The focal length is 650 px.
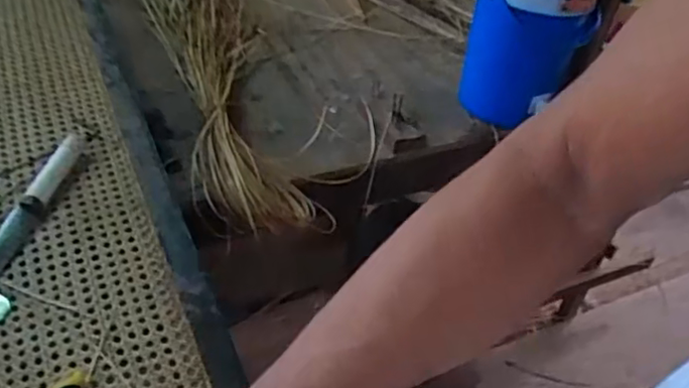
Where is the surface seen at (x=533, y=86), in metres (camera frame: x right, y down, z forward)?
(0.286, -0.163, 0.983)

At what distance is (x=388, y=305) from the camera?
12.82 inches

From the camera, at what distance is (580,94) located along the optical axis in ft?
0.99

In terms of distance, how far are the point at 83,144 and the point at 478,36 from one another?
1.836ft

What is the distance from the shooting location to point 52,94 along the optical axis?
796 mm

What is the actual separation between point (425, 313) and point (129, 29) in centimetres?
91.1

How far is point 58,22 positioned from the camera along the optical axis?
888mm

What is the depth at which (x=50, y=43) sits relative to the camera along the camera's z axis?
85.9 cm

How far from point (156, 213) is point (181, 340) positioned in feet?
0.53

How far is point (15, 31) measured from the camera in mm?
867

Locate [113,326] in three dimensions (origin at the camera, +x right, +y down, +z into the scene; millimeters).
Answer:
(-206, 118, 579)

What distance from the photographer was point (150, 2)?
3.985 ft

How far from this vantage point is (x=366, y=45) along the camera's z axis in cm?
117.9

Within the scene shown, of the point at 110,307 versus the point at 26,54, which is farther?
the point at 26,54

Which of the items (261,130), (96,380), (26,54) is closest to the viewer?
(96,380)

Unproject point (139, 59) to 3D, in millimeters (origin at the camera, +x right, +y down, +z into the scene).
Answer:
(-318, -208, 1016)

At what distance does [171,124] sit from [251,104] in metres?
0.12

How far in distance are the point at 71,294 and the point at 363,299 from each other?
1.232 ft

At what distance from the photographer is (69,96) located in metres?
0.80

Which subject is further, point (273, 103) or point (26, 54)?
point (273, 103)

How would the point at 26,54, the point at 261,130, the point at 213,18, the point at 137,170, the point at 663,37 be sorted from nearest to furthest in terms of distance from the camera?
the point at 663,37 < the point at 137,170 < the point at 26,54 < the point at 261,130 < the point at 213,18

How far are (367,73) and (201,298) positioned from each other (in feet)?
2.02

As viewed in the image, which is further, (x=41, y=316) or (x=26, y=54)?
(x=26, y=54)
